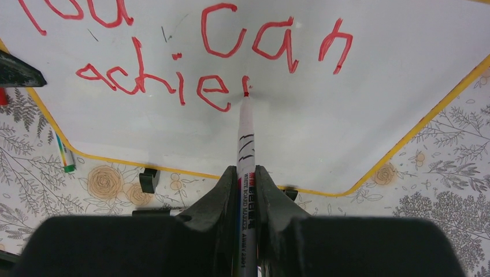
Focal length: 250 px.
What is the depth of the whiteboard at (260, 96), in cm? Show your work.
Physical size ≈ 29.5 cm
Endpoints: (37, 96), (444, 96)
Size in pixels = 444 - 37 = 407 px
Depth = focal length · physical size / size in pixels = 250 · 29.5 / 407 = 18.1 cm
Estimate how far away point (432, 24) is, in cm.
12.9
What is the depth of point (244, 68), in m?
0.16
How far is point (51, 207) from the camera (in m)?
0.28
